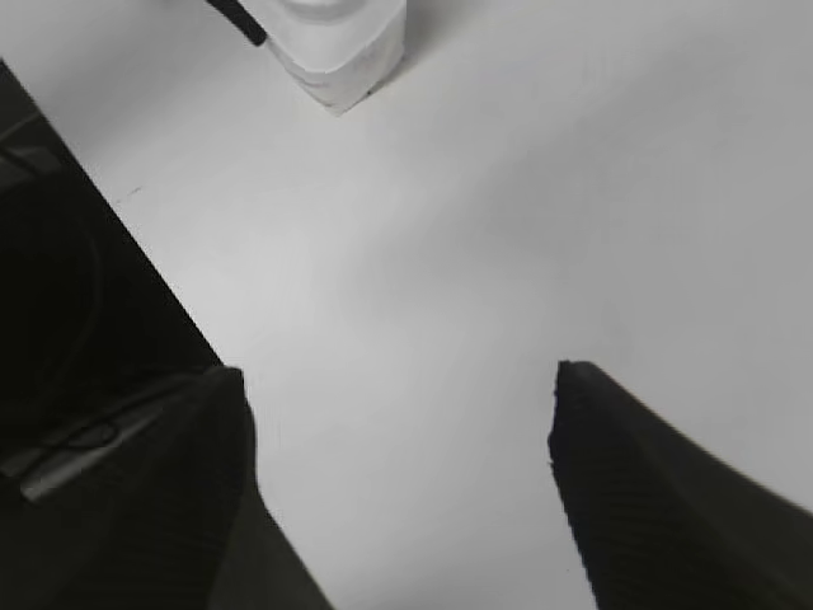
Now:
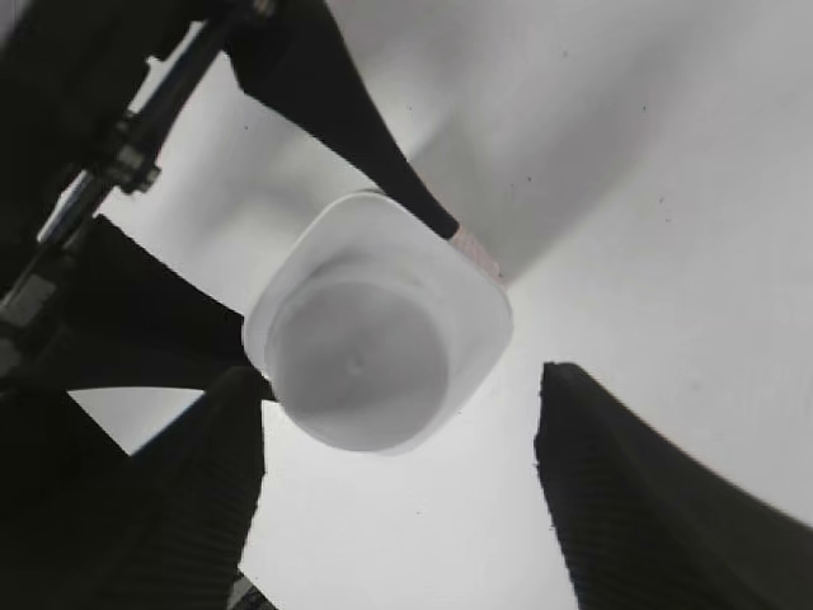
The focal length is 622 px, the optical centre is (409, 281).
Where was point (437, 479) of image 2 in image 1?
[349, 219]
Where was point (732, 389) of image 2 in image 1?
[564, 169]
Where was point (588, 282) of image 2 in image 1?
[479, 78]
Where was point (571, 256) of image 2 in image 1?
[469, 56]
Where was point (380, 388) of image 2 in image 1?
out of view
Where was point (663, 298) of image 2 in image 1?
[528, 96]
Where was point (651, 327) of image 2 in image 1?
[517, 117]
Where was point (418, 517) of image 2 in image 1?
[329, 250]
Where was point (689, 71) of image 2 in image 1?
out of view
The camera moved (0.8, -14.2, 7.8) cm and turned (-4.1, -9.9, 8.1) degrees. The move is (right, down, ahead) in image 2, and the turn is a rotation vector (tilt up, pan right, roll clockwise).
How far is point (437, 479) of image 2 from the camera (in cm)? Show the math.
In image 1: (349, 219)
Lens distortion: small
Without the rotation = (349, 219) rotated by (4.1, 9.9, -8.1) degrees = (445, 175)
Shift in y = 175 - 479 = -304 px
Pixels from centre = 175 - 281 = -106 px
Depth = (focal length × move down - pixels from centre × move ahead) / shift = (622 × (-14.2) - (-106) × 7.8) / (-304) = (-8832.4 - (-826.8)) / (-304) = -8005.6 / (-304) = 26.3 cm
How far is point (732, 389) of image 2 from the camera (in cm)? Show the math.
In image 1: (564, 169)
Lens distortion: small
Without the rotation = (564, 169) rotated by (4.1, 9.9, -8.1) degrees = (666, 84)
Shift in y = 84 - 389 = -305 px
Pixels from centre = 84 - 281 = -197 px
Depth = (focal length × move down - pixels from centre × move ahead) / shift = (622 × (-14.2) - (-197) × 7.8) / (-305) = (-8832.4 - (-1536.6)) / (-305) = -7295.8 / (-305) = 23.9 cm
